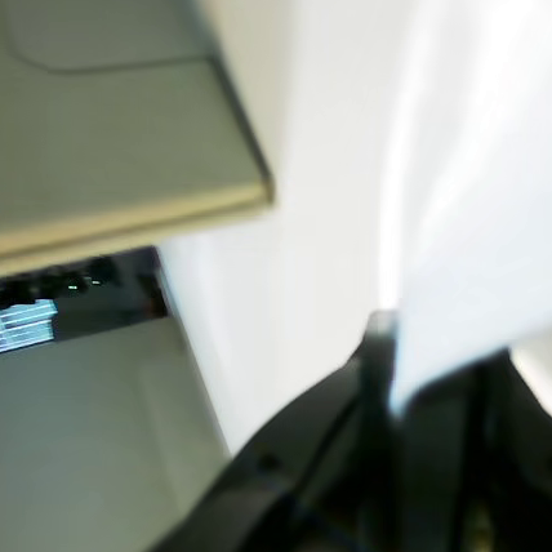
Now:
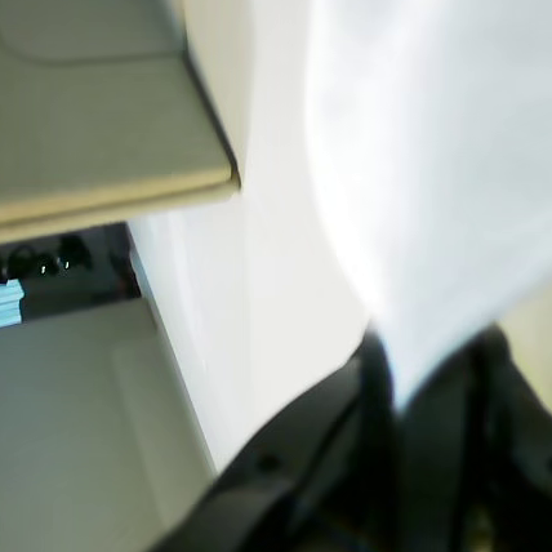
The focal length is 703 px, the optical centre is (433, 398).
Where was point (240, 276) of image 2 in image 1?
[275, 303]
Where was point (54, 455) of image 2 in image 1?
[83, 481]
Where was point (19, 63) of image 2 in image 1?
[32, 73]
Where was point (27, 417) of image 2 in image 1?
[56, 441]
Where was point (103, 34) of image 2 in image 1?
[124, 39]
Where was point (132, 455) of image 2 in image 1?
[162, 480]
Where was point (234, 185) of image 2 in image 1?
[267, 202]
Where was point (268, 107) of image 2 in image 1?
[309, 114]
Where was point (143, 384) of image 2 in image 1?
[173, 406]
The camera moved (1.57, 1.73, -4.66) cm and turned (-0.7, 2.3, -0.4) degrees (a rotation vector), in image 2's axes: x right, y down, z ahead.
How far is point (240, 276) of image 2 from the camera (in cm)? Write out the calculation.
Match in image 1: (275, 303)
Lens distortion: small
With the camera's turn undone = (275, 303) rotated by (0.7, -2.3, 0.4) degrees = (245, 292)
Shift in y = 292 - 276 = 16 px
Pixels from centre = 292 - 398 = -106 px
Depth = (focal length * move down - pixels from centre * move ahead) / shift = (703 * 1.73 - (-106) * (-4.66)) / 16 = (1216.19 - 493.96) / 16 = 722.23 / 16 = 45.1 cm
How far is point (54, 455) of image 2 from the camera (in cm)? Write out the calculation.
Match in image 1: (83, 481)
Lens distortion: small
With the camera's turn undone = (83, 481) rotated by (0.7, -2.3, 0.4) degrees = (47, 471)
Shift in y = 471 - 455 = 16 px
Pixels from centre = 471 - 398 = 73 px
Depth = (focal length * move down - pixels from centre * move ahead) / shift = (703 * 1.73 - 73 * (-4.66)) / 16 = (1216.19 - (-340.18)) / 16 = 1556.37 / 16 = 97.3 cm
